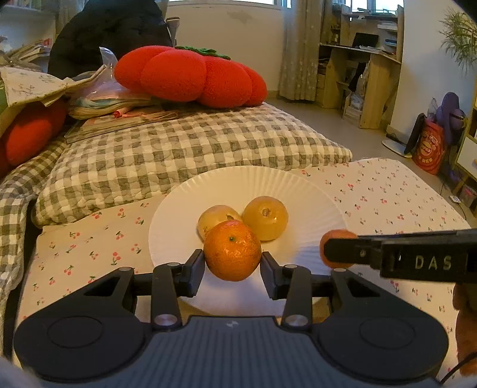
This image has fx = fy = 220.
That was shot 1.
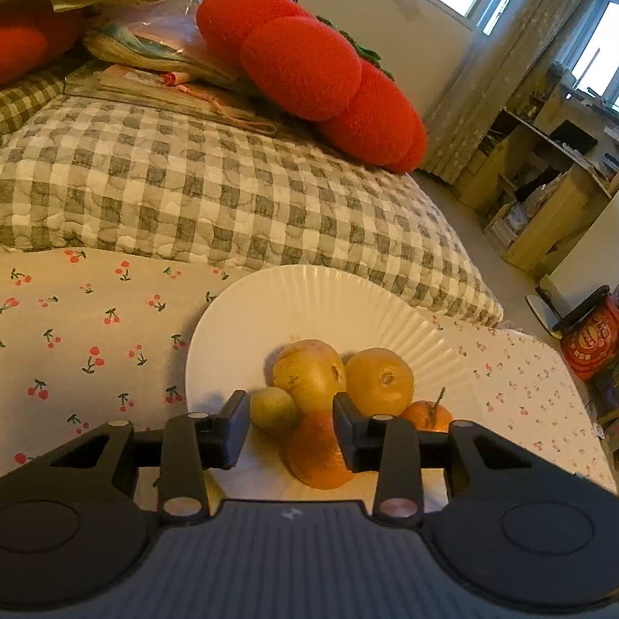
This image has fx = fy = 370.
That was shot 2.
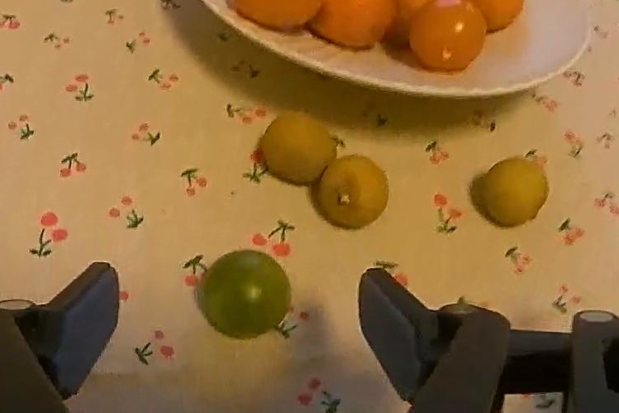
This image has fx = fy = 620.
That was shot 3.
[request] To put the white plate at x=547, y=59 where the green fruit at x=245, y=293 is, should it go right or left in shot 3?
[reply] left
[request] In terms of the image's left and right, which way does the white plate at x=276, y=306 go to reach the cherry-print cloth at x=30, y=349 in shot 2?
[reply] left
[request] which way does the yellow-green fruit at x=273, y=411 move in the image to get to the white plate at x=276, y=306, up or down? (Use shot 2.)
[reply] up
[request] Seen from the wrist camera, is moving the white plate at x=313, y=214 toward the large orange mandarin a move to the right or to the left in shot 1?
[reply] left
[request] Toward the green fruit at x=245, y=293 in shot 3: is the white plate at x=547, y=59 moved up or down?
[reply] down
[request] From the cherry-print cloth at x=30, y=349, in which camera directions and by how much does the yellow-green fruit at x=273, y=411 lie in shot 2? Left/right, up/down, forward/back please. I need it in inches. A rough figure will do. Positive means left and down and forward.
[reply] -6, 1, 0
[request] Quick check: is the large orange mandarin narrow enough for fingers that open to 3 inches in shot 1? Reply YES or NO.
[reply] YES.
